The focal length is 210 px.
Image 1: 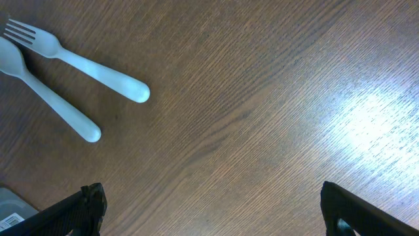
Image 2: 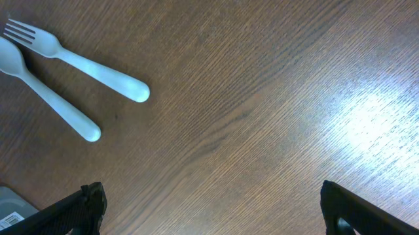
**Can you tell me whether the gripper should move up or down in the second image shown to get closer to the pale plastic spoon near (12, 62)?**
up

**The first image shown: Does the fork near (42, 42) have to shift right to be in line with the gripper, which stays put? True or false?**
True

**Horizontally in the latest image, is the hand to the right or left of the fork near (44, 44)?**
right

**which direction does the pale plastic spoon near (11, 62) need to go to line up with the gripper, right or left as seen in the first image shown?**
right

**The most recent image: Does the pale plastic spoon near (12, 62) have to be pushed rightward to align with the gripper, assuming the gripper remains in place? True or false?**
True

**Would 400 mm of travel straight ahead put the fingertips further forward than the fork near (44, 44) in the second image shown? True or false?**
True

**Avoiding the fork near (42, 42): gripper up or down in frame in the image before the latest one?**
down

